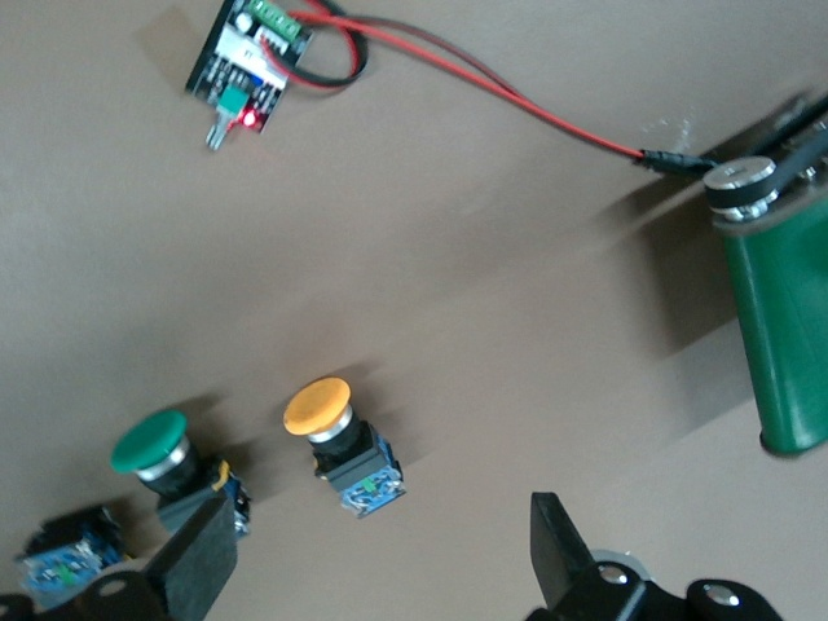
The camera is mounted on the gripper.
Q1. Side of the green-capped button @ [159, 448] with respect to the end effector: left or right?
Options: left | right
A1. left

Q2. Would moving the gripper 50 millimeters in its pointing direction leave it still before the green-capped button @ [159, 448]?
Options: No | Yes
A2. Yes

